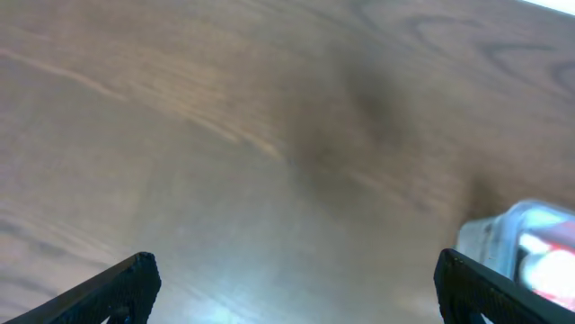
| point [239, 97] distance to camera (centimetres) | 37.7 |
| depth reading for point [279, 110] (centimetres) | 37.3 |
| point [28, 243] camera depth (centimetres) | 33.0 |
